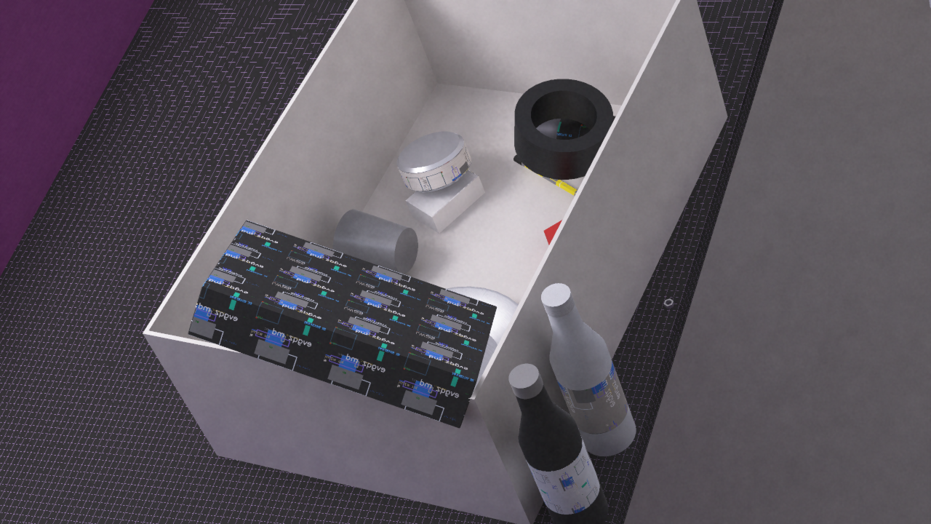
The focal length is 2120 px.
So how far is the can at x=433, y=161 from the spot at x=900, y=191? In m, please. Number only. Answer: 1.23
Camera-to-box at x=345, y=322 range? In m, please. Number only. Answer: 2.07
Tell which is farther away: the can at x=433, y=161 or the bottle at x=587, y=377. Answer: can
In this picture, how far from the camera is the cup at x=376, y=241? In m, please. Number only. Answer: 2.44
hey which is further back, the spot at x=460, y=467 or the spot at x=900, y=191 Answer: spot at x=900, y=191
Find the distance between the cup at x=376, y=241 and the box at x=345, y=322. In m, please. Number only. Answer: 0.38
In this photo, does the spot at x=588, y=73 lie less than 6.3 metres from the point the shot was taken from? Answer: yes
Which one is more in the foreground, the spot at x=543, y=462 or the spot at x=73, y=123? Answer: spot at x=543, y=462
